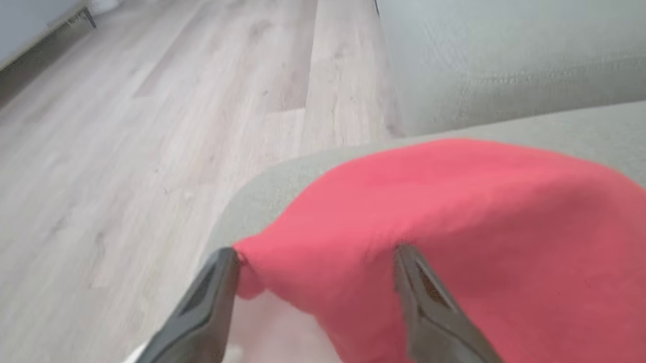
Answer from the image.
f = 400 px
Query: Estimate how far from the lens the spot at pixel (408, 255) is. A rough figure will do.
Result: ~4in.
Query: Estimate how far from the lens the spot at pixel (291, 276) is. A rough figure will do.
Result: ~4in.
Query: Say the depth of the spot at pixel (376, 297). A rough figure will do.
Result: ~4in.
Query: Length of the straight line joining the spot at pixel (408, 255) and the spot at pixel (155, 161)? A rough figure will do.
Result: ~46in.
